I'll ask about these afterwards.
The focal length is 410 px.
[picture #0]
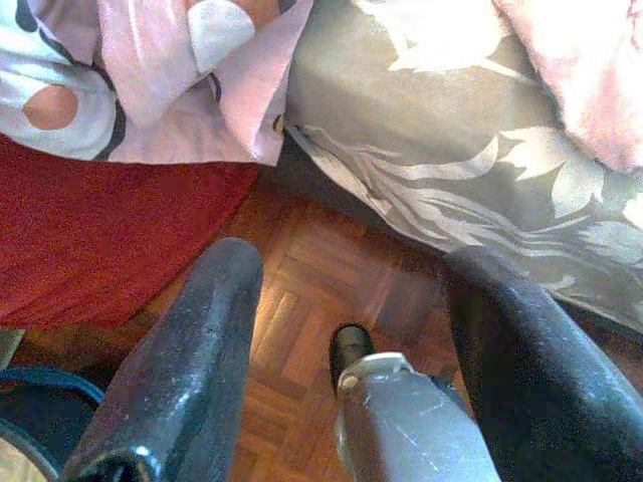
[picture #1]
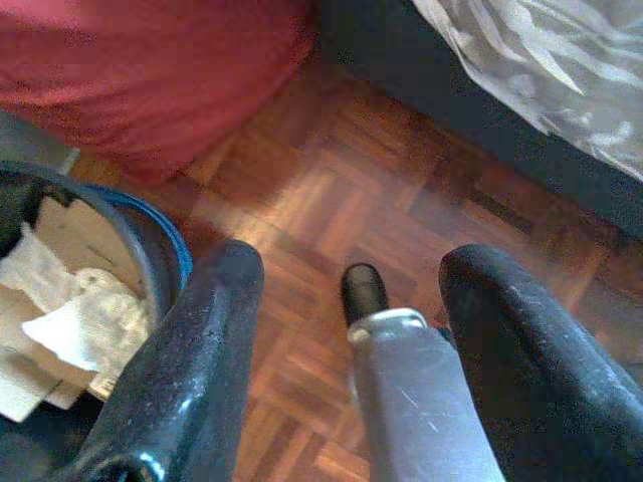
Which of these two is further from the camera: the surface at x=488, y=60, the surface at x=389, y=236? surface at x=389, y=236
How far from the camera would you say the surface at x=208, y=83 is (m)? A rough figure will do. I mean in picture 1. 0.49
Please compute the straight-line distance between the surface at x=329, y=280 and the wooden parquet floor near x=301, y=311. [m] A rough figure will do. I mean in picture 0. 0.07
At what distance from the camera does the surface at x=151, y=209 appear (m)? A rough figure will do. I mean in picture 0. 0.45
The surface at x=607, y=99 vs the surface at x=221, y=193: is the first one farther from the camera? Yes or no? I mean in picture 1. No
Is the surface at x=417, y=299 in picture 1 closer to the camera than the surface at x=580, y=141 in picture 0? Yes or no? No
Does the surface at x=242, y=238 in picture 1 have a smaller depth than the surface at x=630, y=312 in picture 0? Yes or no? No
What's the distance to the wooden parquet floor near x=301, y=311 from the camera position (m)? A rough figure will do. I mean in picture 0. 0.64
